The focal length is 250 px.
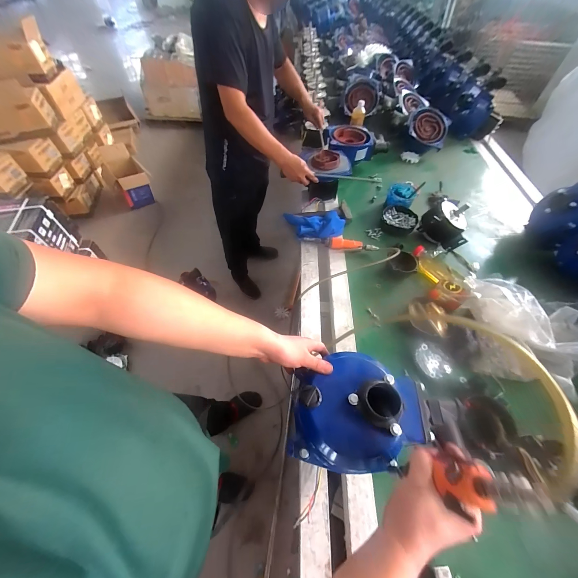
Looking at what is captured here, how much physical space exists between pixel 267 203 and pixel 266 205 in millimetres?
26

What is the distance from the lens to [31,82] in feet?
5.574

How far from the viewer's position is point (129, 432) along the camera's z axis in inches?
10.18

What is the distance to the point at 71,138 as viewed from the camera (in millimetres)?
1900

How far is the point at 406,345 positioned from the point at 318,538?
52.0 centimetres

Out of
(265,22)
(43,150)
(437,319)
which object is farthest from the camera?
(43,150)

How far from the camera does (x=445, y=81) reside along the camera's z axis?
1661 mm

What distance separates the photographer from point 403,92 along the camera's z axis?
56.76 inches

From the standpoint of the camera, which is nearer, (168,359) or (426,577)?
(426,577)

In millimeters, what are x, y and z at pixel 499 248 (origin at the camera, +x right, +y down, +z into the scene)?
(924, -176, 1110)

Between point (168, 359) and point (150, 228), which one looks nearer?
point (168, 359)

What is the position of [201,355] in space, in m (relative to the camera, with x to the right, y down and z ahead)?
(-0.455, 0.344, 1.320)

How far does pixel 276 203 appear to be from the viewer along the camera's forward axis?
7.297 ft

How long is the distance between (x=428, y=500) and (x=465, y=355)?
0.576 metres

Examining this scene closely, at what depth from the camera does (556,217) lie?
0.941 metres

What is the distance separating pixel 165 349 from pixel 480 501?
4.218ft

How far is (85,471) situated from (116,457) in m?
0.027

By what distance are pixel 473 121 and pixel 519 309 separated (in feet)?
3.925

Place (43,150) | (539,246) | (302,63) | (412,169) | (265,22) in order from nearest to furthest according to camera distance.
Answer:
(265,22) < (539,246) < (412,169) < (43,150) < (302,63)

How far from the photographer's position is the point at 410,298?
850mm

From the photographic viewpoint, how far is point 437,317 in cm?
78.9

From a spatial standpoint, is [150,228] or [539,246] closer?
[539,246]

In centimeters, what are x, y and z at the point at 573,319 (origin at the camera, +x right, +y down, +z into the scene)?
(83.1, 8.8, 74.0)
